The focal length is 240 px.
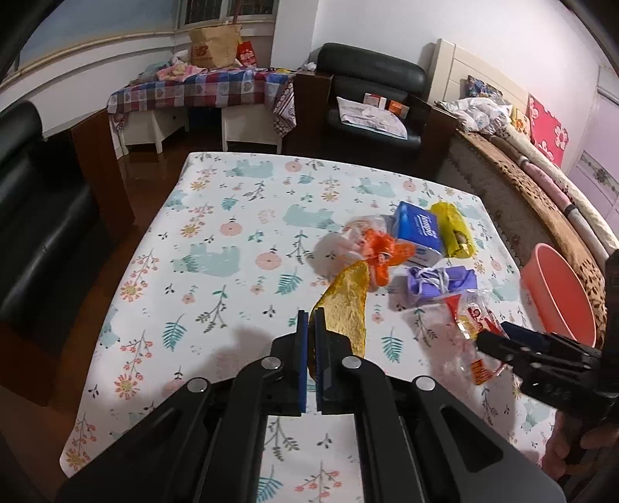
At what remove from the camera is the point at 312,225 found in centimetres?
26.0

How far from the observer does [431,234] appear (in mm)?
237

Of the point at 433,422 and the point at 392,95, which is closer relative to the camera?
the point at 433,422

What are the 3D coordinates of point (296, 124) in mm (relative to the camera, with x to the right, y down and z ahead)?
(-70, -685, 1110)

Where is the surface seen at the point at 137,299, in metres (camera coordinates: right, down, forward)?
(-0.147, 0.038, 0.161)

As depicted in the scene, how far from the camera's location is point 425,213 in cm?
26.2

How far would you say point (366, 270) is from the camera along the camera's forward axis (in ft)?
0.415

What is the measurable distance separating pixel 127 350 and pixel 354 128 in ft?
3.959

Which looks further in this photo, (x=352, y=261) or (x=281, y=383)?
(x=352, y=261)

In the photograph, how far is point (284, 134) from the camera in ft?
3.810

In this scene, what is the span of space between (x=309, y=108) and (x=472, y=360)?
4.015ft

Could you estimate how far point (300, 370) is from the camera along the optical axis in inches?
2.99

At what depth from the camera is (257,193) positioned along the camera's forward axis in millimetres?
282

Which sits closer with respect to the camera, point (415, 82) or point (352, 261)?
point (352, 261)

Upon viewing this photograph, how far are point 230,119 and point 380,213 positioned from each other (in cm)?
127.6

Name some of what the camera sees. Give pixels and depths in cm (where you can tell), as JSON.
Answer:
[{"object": "yellow fruit peel", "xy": [346, 305], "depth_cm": 12.5}, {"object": "patterned bench", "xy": [542, 201]}, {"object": "checked-cloth side table", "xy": [194, 89], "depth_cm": 96.7}, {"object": "black sofa", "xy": [35, 216]}, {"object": "black armchair", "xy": [373, 104], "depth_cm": 124.1}, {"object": "floral tablecloth", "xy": [217, 247], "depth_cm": 21.9}]

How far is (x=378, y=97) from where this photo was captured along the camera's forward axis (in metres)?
1.216

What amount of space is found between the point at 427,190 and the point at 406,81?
149.7 cm
